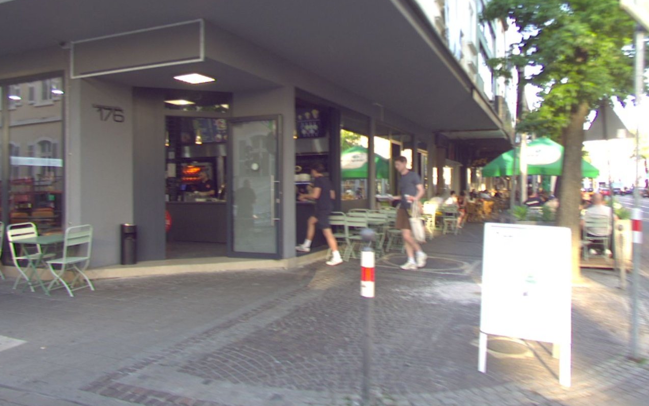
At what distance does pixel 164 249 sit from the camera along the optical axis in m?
8.36

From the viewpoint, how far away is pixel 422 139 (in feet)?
56.8

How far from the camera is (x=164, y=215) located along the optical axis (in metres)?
8.33

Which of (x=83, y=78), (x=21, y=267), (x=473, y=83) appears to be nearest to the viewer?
(x=83, y=78)

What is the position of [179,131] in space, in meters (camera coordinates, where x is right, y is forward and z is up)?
(-3.41, 11.85, 1.65)

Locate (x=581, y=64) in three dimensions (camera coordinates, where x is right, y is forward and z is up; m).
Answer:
(4.01, 7.91, 2.10)

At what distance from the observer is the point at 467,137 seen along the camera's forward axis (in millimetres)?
20713

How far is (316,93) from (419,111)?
5427mm

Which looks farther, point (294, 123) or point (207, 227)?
point (207, 227)

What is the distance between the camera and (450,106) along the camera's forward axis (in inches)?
517

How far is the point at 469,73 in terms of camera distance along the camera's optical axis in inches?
398

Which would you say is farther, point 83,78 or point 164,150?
point 164,150

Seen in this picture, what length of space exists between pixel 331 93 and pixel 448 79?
2.30 meters

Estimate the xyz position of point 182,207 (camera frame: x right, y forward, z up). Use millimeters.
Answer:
(-3235, 11522, -88)

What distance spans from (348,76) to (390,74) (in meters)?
0.81

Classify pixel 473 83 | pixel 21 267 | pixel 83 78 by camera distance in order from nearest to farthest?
pixel 83 78
pixel 21 267
pixel 473 83

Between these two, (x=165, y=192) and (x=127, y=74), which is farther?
(x=165, y=192)

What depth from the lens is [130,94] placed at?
8096mm

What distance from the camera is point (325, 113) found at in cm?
1171

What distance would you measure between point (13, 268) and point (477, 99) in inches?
390

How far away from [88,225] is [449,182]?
740 inches

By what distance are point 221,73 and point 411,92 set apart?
517 centimetres

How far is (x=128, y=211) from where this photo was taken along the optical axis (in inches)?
320
